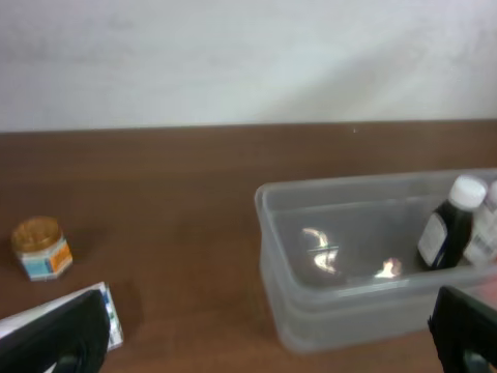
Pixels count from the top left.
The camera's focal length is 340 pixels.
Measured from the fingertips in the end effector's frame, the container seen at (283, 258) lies 0.3 inches right, 3.5 inches down and 5.3 inches forward.
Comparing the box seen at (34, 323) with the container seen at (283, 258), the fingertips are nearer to the box.
